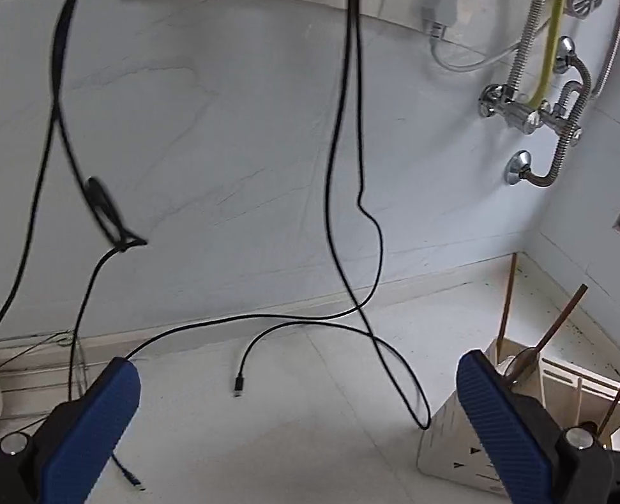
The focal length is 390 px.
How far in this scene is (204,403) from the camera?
41.5cm

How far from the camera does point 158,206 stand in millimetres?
347

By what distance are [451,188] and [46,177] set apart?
498mm

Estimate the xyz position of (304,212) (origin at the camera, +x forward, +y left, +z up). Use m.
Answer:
(0.438, 0.006, 0.044)

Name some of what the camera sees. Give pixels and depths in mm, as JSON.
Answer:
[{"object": "white table", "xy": [306, 463], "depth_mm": 382}]

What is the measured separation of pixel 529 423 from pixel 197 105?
0.317 m

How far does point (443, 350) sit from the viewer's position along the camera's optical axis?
1.850 ft

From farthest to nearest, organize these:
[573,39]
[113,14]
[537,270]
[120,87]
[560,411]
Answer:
[537,270], [573,39], [560,411], [120,87], [113,14]

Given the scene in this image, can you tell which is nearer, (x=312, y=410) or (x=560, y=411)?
(x=560, y=411)

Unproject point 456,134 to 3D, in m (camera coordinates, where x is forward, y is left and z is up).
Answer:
(0.466, -0.189, 0.151)

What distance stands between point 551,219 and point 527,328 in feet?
0.839

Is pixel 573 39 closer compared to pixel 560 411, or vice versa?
pixel 560 411

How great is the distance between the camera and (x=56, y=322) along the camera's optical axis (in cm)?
36.4

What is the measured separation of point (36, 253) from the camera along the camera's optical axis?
310mm

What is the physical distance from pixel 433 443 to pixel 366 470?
8.0 centimetres

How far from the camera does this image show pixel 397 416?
45.3 cm

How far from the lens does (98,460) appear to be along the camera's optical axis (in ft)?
0.248

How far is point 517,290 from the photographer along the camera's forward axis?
741mm
